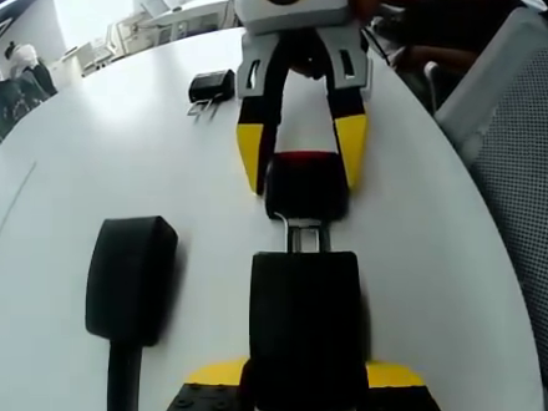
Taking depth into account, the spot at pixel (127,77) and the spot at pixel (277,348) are 20.0 inches apart.
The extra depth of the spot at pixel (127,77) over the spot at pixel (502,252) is 10.2 inches.
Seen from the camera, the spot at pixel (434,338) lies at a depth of 4.4 inches.
